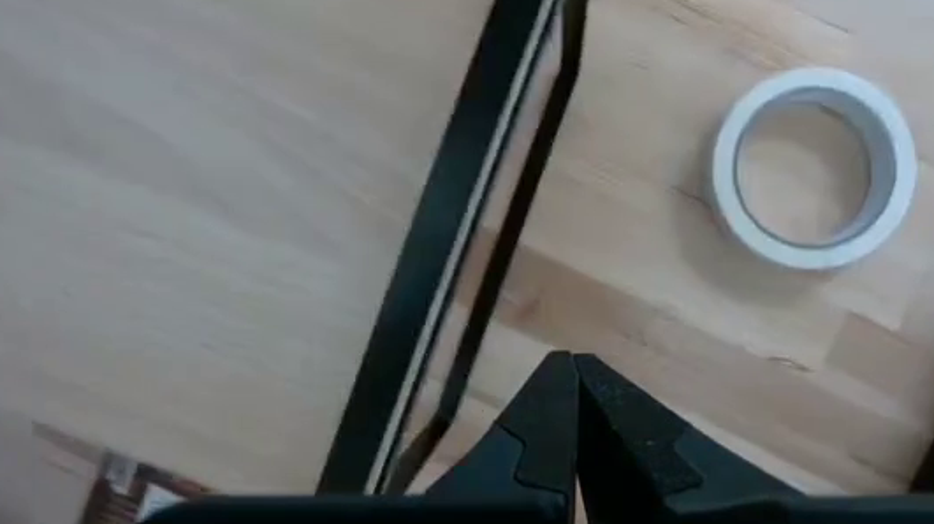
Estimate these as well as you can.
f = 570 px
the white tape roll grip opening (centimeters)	10.4
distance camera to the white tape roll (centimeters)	28.9
